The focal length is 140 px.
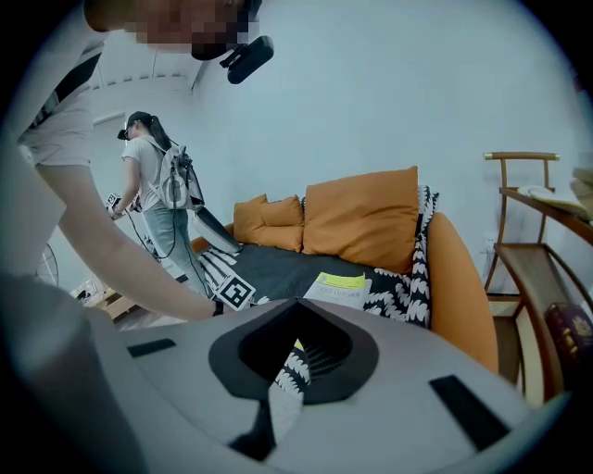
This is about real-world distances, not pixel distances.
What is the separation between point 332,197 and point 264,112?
2.787ft

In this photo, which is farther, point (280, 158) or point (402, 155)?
point (280, 158)

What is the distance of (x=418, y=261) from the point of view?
314mm

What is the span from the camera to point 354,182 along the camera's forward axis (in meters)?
0.54

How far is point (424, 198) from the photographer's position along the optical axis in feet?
1.50

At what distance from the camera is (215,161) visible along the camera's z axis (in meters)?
1.54

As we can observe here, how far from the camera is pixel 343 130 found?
23.80 inches

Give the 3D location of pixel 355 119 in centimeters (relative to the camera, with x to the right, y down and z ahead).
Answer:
(27.2, -53.6, 54.5)

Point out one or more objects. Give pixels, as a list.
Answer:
- backpack (173, 181)

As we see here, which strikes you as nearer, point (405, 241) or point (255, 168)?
point (405, 241)

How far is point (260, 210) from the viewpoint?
1.02 m

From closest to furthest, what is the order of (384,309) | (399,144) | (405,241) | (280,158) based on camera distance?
1. (384,309)
2. (405,241)
3. (399,144)
4. (280,158)

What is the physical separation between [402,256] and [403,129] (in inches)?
21.19

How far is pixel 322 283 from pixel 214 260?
887 millimetres

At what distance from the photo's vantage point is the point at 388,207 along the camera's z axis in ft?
1.47

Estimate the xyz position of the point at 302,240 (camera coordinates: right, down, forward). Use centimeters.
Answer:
(2.1, 5.6, 80.0)

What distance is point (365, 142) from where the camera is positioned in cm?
56.7

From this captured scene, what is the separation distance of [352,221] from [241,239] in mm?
1012
